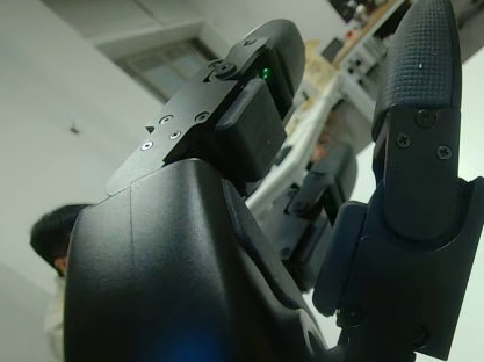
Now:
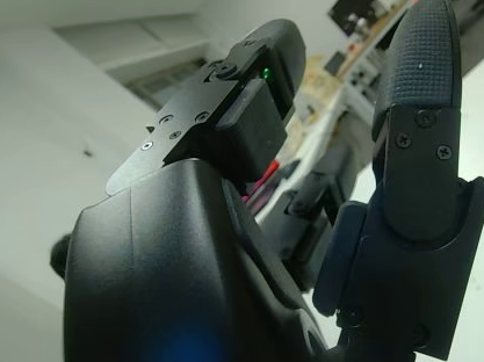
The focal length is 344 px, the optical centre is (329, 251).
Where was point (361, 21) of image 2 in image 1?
[360, 7]
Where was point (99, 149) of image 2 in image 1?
[88, 127]
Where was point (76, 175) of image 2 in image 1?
[62, 153]
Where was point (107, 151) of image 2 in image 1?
[95, 129]
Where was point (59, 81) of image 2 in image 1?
[47, 55]
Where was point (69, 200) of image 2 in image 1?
[54, 178]
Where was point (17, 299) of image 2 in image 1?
out of view
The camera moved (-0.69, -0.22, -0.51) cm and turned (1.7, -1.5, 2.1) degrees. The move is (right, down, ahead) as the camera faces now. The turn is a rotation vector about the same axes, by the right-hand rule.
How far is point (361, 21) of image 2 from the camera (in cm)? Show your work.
Match in image 1: (360, 7)
Lens distortion: small
Corrected for the turn = (360, 7) rotated by (-1.7, 1.5, -2.1) degrees = (360, 20)
Shift in x = 360 - 361 = -1 px, too small to triangulate
Depth by eye ~ 314.9 cm
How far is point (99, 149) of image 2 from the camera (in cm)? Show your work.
Match in image 1: (88, 127)
Lens distortion: small
Corrected for the turn = (88, 127) rotated by (-1.7, 1.5, -2.1) degrees = (99, 149)
Shift in x = 99 - 99 = 0 px, too small to triangulate
Depth by eye ~ 234.4 cm
